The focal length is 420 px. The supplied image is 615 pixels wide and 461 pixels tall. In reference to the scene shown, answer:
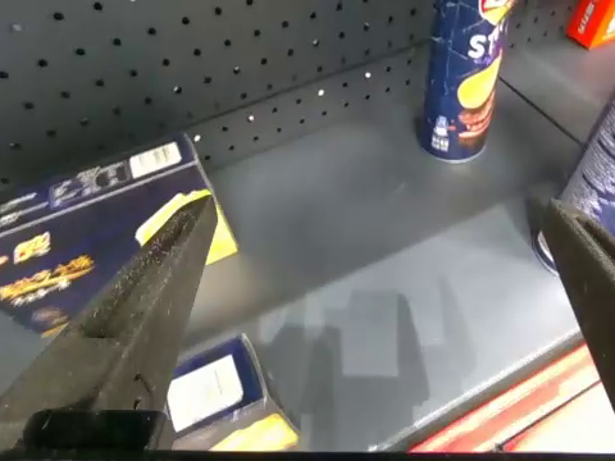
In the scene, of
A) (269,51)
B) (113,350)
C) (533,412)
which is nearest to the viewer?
(113,350)

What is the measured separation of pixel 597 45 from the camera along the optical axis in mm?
475

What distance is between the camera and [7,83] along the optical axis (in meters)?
0.293

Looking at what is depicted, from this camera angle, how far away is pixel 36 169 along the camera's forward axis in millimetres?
342

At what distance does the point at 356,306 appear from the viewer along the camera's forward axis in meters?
0.315

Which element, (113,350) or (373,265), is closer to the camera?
(113,350)

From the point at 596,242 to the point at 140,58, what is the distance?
1.033 ft

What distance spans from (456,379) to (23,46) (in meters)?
0.354

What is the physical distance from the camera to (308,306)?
0.319m

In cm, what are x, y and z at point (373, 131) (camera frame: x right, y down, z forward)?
(6.8, -10.1, 42.4)

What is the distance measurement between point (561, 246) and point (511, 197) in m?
0.275

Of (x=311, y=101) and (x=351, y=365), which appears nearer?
(x=351, y=365)

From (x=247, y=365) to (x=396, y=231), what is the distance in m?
0.198

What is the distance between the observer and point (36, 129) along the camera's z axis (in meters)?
0.321

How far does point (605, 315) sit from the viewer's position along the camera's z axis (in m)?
0.089

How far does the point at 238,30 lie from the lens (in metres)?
0.326

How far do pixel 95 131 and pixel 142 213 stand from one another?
4.01 inches

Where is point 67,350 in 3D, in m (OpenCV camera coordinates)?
(-0.043, 0.021, 0.078)

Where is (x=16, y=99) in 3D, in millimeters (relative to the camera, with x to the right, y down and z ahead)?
(-196, -89, 301)

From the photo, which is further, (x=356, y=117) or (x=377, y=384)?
(x=356, y=117)

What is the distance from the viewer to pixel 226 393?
185 mm

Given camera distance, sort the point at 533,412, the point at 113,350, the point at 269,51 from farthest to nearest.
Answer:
the point at 269,51
the point at 533,412
the point at 113,350

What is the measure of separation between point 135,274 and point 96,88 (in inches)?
10.74
